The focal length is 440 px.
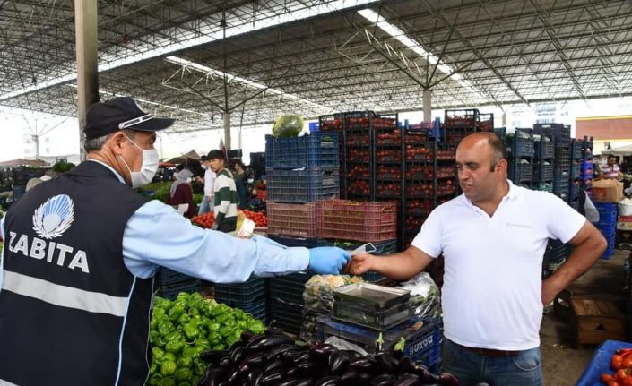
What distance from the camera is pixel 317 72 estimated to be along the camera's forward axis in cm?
2409

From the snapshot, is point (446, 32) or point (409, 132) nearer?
point (409, 132)

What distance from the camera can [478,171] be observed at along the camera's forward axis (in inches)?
87.0

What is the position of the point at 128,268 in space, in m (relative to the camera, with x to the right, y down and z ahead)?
(-0.64, 0.26, 1.49)

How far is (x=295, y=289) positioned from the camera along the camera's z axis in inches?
183

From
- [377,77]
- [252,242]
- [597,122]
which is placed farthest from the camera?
[597,122]

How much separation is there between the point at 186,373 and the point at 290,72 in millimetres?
22765

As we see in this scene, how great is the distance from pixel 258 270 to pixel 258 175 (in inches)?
560

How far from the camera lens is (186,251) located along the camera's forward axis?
154 centimetres

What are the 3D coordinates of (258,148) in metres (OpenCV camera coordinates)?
(-6.02, -4.71, 45.69)

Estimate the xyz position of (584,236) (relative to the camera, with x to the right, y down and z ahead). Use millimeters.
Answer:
(1333, 218, 2156)

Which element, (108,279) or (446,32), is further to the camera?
(446,32)

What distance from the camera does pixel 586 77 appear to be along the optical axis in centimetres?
2488

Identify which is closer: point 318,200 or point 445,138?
point 318,200

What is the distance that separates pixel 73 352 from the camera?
56.9 inches

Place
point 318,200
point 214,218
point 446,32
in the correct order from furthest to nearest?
point 446,32
point 214,218
point 318,200

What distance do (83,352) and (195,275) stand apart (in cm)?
43

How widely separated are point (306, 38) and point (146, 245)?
1845 centimetres

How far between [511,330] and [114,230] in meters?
1.84

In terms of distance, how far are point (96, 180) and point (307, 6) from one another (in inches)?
572

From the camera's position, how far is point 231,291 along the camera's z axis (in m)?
4.62

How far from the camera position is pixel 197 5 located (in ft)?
50.9

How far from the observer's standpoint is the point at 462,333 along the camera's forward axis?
2230mm
